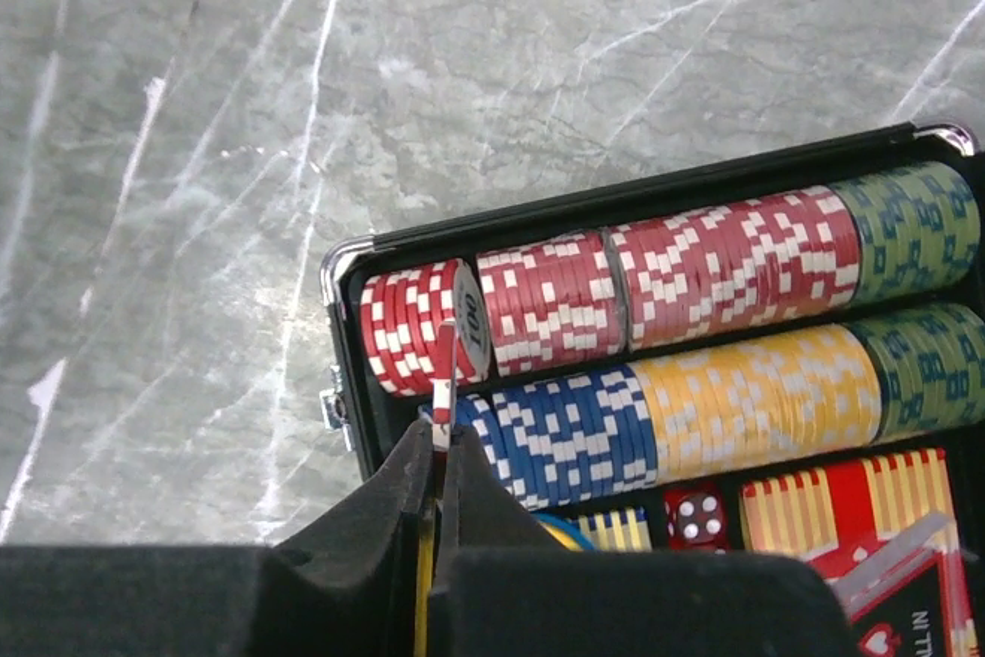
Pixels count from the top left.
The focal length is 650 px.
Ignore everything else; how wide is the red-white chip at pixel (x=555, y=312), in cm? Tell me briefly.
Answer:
Approximately 3.7 cm.
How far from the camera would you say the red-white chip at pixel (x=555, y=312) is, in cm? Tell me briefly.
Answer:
Approximately 18.8 cm.
